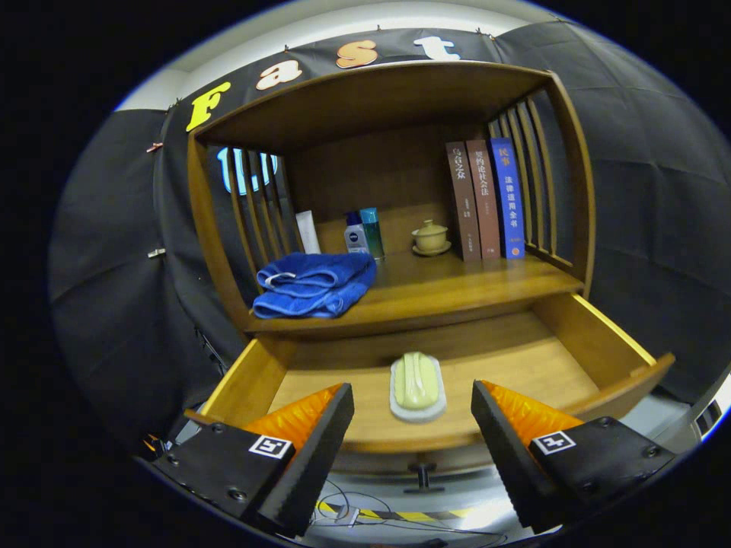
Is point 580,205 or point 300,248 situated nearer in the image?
point 580,205

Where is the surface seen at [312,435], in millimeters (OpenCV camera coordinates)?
(-26, 75, 81)

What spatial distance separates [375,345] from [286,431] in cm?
36.3

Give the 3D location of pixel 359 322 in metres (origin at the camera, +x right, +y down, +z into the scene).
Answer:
(-0.010, 0.073, 0.327)

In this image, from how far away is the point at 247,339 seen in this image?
36.6 centimetres

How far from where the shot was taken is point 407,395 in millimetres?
275

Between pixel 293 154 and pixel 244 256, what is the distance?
2.187 ft

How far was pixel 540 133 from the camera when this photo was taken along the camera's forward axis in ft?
0.89

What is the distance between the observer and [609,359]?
173 millimetres

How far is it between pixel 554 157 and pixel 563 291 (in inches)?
27.76

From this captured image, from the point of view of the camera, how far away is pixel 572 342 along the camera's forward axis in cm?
26.2

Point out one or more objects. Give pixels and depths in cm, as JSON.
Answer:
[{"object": "saucer", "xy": [432, 253], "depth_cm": 53.3}, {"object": "wooden drawer", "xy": [609, 336], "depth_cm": 17.8}, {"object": "white dish", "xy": [417, 386], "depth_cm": 28.4}, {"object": "folded blue towel", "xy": [315, 285], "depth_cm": 38.7}, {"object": "countertop", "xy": [452, 292], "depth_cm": 34.7}, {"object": "white tube", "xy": [309, 231], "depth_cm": 58.0}]

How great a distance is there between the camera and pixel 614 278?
57.2cm

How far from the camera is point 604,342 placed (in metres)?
0.19

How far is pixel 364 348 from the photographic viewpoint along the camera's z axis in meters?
0.44

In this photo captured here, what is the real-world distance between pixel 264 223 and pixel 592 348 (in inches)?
24.66

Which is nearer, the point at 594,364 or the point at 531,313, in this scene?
the point at 594,364

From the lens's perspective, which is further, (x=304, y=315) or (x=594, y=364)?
(x=304, y=315)
